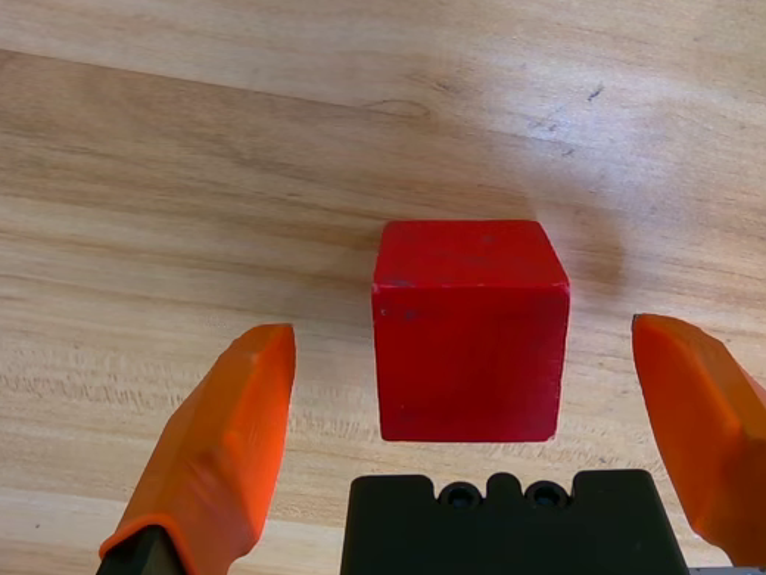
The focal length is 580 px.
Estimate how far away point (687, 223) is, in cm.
15.1
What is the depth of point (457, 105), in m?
0.137
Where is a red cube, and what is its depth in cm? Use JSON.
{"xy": [470, 295], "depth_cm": 11.4}
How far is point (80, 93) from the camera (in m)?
0.136
